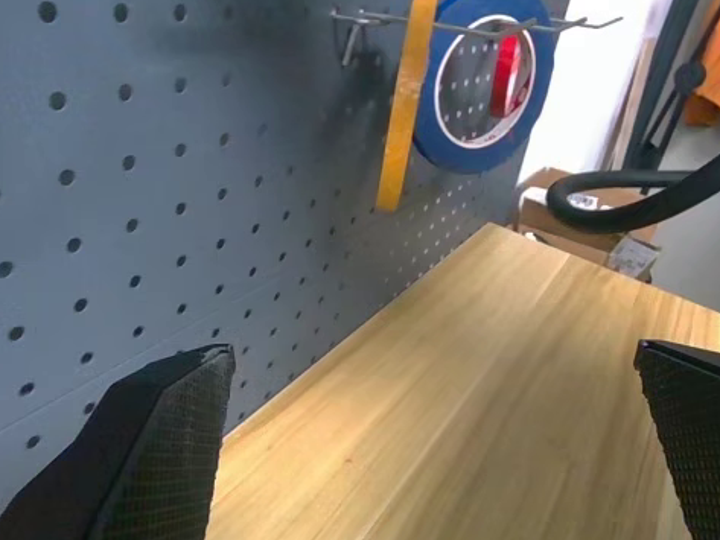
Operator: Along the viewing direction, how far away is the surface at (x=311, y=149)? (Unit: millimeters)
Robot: Somewhere near 333 mm.
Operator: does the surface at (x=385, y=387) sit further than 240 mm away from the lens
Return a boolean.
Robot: true
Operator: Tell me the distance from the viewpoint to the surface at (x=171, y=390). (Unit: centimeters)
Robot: The camera is 7.7 cm from the surface at (x=171, y=390).
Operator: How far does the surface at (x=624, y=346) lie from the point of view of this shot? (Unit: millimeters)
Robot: 481 mm or so.
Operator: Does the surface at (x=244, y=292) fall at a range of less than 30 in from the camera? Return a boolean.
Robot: true
